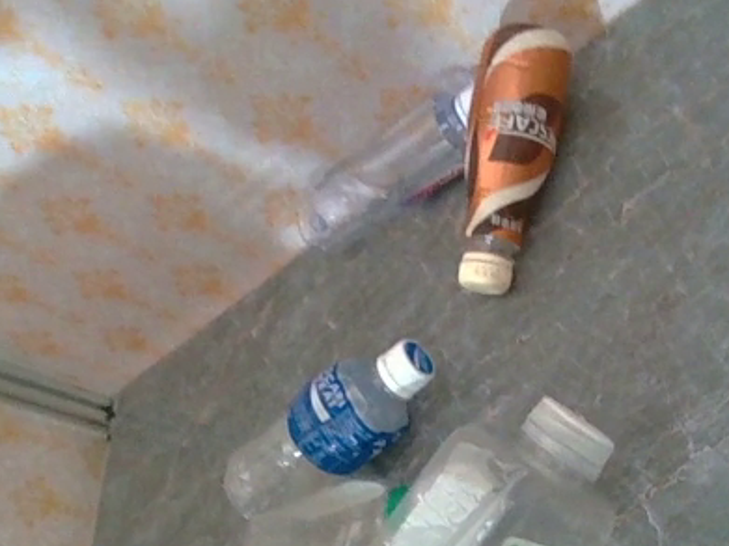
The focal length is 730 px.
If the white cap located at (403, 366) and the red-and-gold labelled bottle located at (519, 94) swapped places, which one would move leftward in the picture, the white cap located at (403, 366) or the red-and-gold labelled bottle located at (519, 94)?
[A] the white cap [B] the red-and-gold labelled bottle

B

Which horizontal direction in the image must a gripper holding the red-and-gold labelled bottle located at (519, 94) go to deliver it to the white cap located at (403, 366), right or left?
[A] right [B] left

B

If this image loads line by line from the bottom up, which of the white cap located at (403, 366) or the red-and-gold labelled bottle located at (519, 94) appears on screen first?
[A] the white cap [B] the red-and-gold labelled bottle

A

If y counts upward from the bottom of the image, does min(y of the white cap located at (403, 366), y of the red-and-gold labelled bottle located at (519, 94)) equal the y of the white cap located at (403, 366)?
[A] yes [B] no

A

